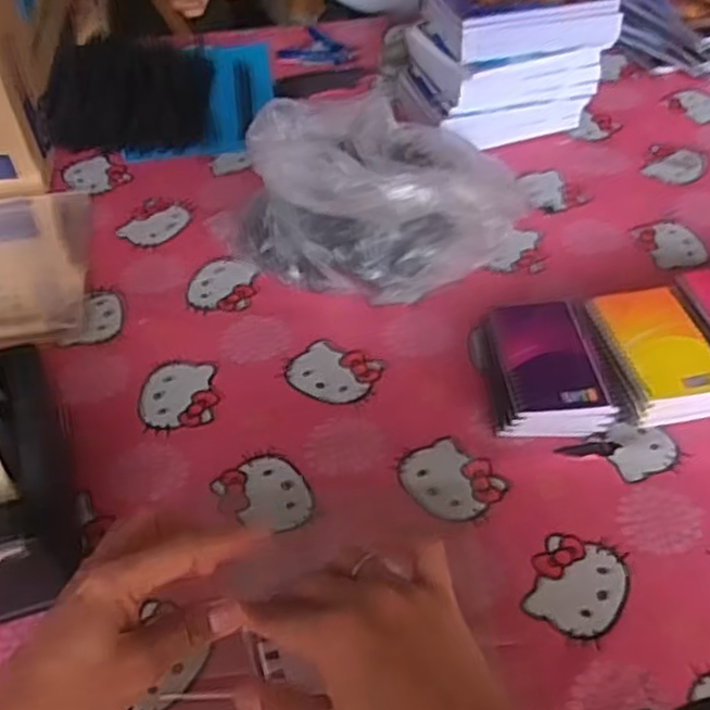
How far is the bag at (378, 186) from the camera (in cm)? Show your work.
Edge pixels: (236, 212), (527, 212)
Actual size: about 30.8 cm
Size in pixels = 527 - 236 = 291 px
Focal length: about 790 px
Distance = focal length * actual size / size in pixels = 790 * 30.8 / 291 = 83.6 cm
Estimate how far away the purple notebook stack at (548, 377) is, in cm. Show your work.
Edge pixels: (481, 369), (601, 369)
Actual size: about 10.8 cm
Size in pixels = 601 - 481 = 120 px
Distance = focal length * actual size / size in pixels = 790 * 10.8 / 120 = 71.1 cm
